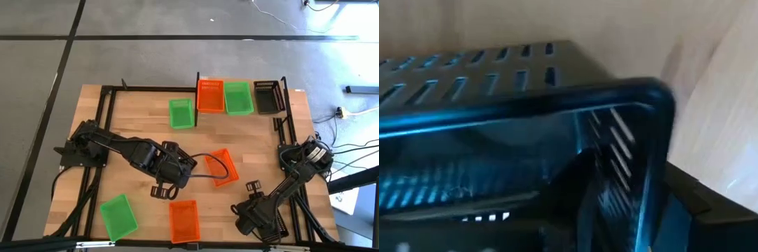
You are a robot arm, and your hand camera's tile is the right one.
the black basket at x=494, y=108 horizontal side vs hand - left
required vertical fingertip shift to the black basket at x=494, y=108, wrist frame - 4 cm up
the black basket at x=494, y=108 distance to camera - 5 cm
